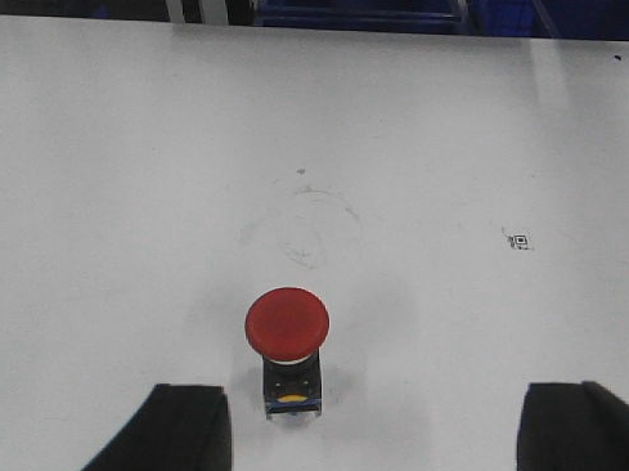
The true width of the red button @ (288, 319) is 3.7 cm.
